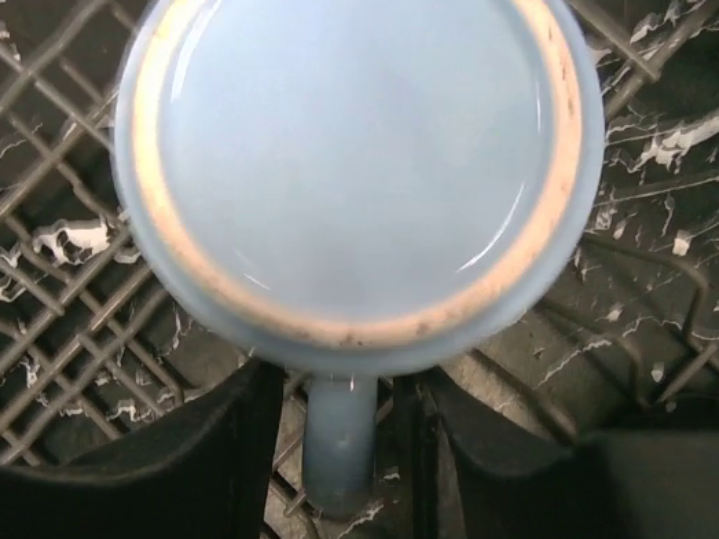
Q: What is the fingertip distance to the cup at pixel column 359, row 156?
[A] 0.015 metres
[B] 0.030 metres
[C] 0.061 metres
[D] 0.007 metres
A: [C] 0.061 metres
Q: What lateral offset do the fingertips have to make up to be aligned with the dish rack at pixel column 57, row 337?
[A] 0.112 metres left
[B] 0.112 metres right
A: [A] 0.112 metres left
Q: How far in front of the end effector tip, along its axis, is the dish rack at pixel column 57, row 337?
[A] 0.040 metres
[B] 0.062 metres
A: [A] 0.040 metres
